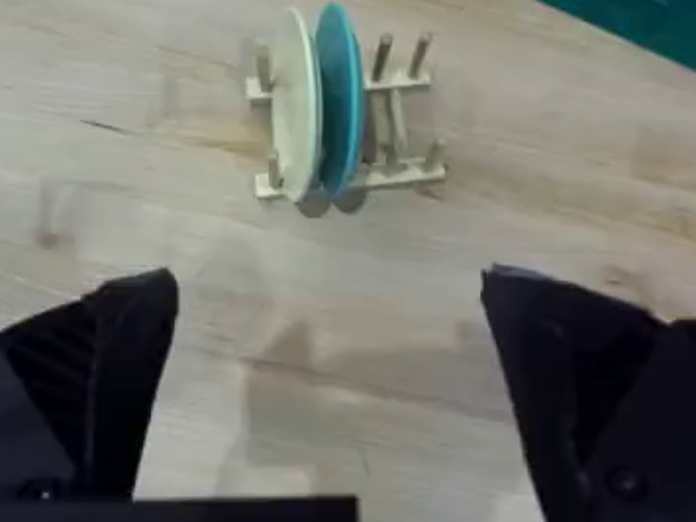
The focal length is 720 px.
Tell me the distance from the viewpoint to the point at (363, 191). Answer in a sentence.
Measured from the camera, the point at (363, 191) is 48.6 centimetres away.
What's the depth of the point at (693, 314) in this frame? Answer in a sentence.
The point at (693, 314) appears at a camera distance of 49.2 centimetres.
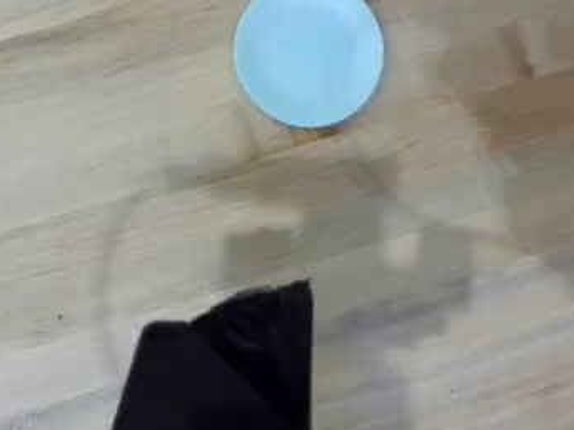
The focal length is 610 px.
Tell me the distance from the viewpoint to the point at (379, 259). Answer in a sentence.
Measured from the camera, the point at (379, 259) is 48.3 centimetres away.
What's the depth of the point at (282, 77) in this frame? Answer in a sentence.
The point at (282, 77) appears at a camera distance of 47.6 centimetres.
